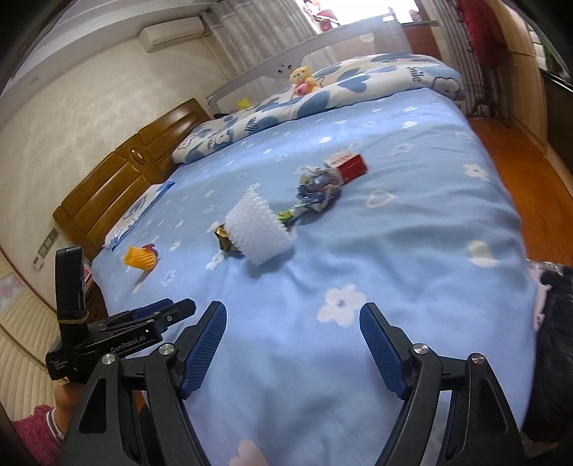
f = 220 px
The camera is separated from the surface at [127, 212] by 123.1 cm.
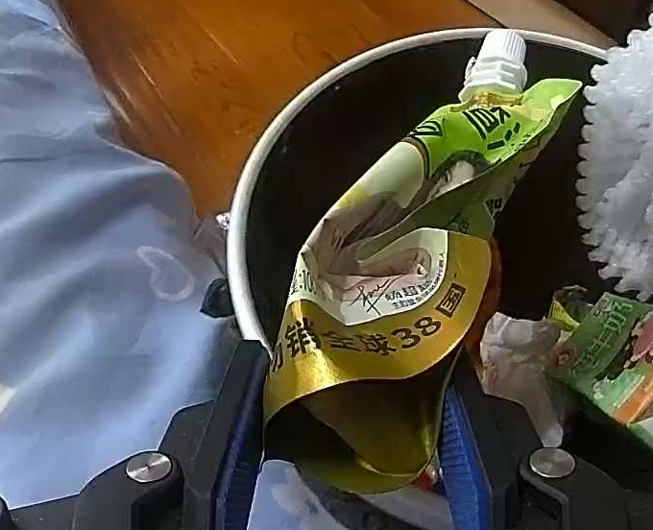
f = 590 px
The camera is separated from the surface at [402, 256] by 11.0 cm.
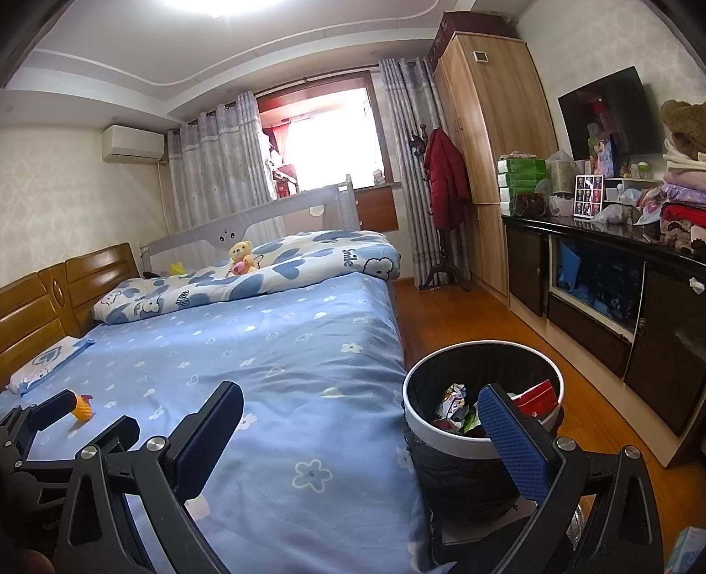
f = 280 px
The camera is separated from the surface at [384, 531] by 18.4 cm.
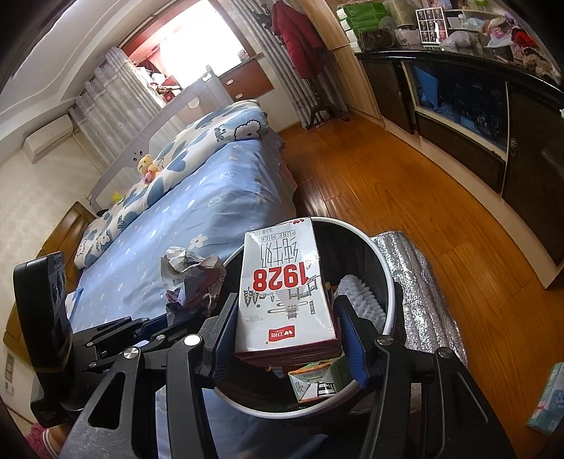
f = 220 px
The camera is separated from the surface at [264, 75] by 165.8 cm.
